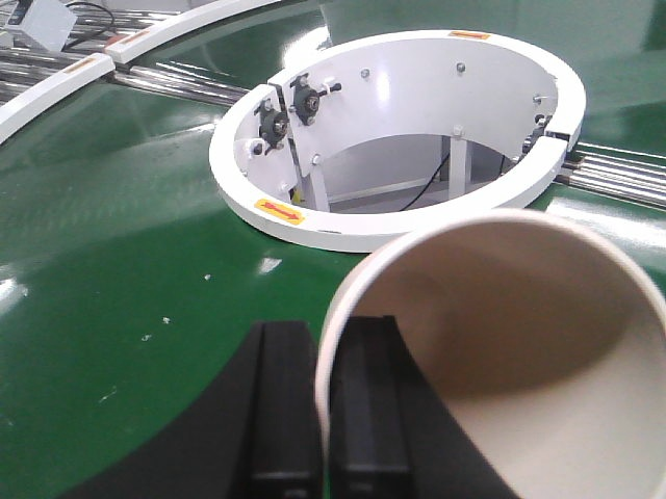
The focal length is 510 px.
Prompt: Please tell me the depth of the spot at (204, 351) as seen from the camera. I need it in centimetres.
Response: Approximately 58.3 centimetres

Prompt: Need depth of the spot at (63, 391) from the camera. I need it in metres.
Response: Approximately 0.570 metres

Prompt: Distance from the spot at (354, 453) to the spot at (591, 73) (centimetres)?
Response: Approximately 100.5 centimetres

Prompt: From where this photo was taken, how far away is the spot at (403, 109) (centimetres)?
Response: Approximately 113.6 centimetres

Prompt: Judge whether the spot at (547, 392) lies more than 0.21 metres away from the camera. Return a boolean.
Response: False

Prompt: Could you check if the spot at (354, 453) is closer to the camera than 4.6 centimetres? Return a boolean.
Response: False

